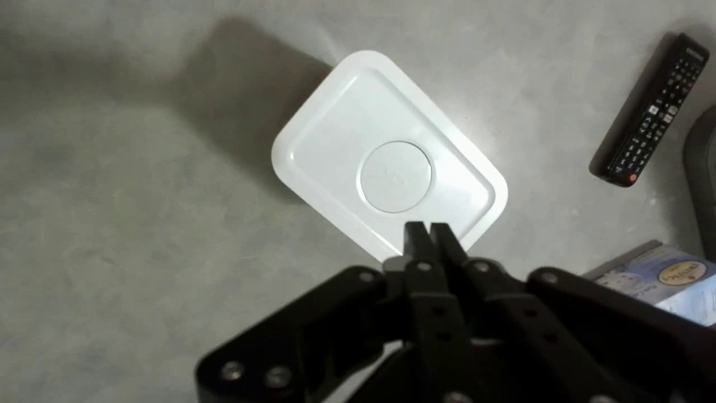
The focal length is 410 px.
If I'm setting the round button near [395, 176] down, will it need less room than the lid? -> Yes
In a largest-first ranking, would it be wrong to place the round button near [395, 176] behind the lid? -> No
